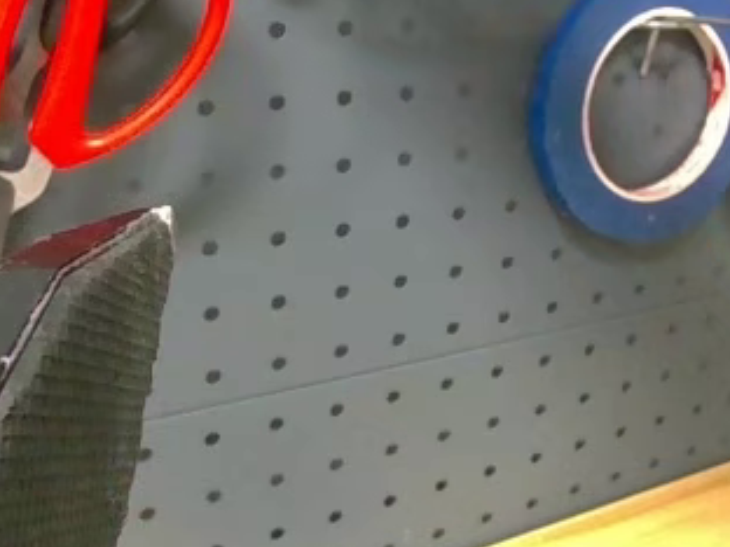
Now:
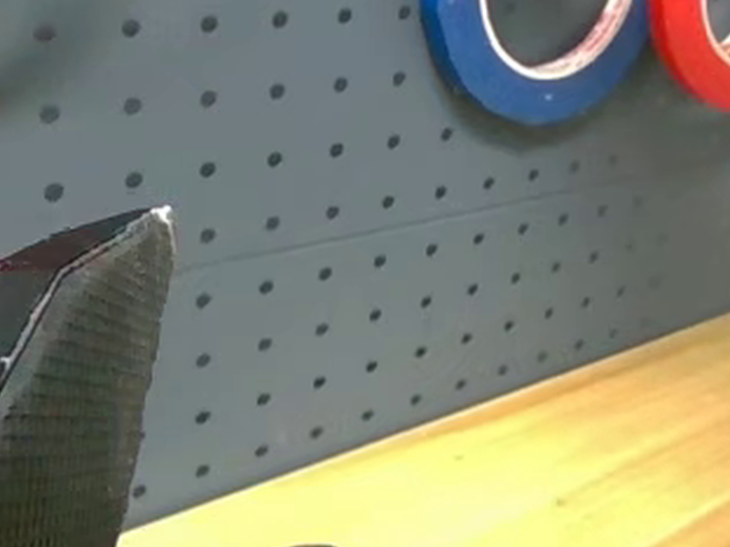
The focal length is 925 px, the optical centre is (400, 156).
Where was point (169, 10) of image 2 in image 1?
[310, 155]
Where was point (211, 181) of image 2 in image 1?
[345, 301]
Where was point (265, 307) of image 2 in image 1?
[392, 415]
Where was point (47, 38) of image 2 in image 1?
[209, 183]
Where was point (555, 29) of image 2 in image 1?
[657, 154]
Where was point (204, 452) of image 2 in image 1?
out of view
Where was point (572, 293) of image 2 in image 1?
[681, 401]
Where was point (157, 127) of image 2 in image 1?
[299, 256]
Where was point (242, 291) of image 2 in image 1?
[372, 401]
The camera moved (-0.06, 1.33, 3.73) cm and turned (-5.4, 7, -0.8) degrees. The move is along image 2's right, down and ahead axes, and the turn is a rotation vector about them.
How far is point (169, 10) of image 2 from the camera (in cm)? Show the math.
Match in image 1: (310, 155)
Lens distortion: small
With the camera's turn undone = (310, 155) rotated by (5.4, -7, 0.8) degrees = (194, 64)
Disparity in y = 64 - 10 = 54 px
Pixels from centre = 64 - 156 = -92 px
Depth = (focal length * move down - pixels from centre * move ahead) / disparity = (925 * 1.33 - (-92) * 3.73) / 54 = (1230.25 - (-343.16)) / 54 = 1573.41 / 54 = 29.1 cm
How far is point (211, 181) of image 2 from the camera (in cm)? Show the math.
Match in image 1: (345, 301)
Lens distortion: small
With the camera's turn undone = (345, 301) rotated by (5.4, -7, 0.8) degrees = (230, 213)
Disparity in y = 213 - 181 = 32 px
Pixels from centre = 213 - 156 = 57 px
Depth = (focal length * move down - pixels from centre * move ahead) / disparity = (925 * 1.33 - 57 * 3.73) / 32 = (1230.25 - 212.61) / 32 = 1017.64 / 32 = 31.8 cm
